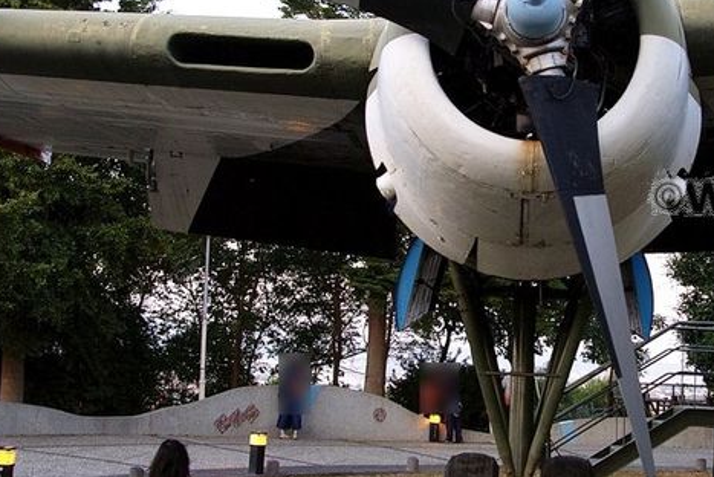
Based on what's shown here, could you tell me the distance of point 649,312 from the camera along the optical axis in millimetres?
9501

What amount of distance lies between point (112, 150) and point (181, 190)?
28.2 inches

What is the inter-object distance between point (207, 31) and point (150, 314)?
27.7 metres

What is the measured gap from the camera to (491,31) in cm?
643

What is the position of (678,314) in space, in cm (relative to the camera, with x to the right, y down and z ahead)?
(1033, 246, 3653)

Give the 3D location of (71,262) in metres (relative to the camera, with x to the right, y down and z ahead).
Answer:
(-6.42, 0.52, 27.57)

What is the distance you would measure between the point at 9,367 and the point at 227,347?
25.9 feet

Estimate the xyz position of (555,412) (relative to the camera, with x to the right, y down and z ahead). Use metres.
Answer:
(1.43, 1.25, 8.30)

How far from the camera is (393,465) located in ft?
65.9

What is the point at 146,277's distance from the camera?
33288 millimetres

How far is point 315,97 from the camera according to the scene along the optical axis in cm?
820

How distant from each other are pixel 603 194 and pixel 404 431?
23.8m

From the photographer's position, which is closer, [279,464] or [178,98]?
[178,98]

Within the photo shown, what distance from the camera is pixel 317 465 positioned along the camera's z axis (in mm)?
19679

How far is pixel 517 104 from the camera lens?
677cm

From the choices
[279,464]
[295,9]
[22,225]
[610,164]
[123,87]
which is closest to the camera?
[610,164]

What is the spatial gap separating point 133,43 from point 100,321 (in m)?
22.1

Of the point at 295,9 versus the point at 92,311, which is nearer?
the point at 92,311

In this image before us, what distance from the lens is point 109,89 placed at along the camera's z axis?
876 centimetres

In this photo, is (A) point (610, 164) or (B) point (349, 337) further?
(B) point (349, 337)

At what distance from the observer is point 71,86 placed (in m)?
8.88

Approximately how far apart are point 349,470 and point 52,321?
10.6 metres

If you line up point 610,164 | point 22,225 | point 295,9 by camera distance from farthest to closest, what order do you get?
point 295,9 → point 22,225 → point 610,164
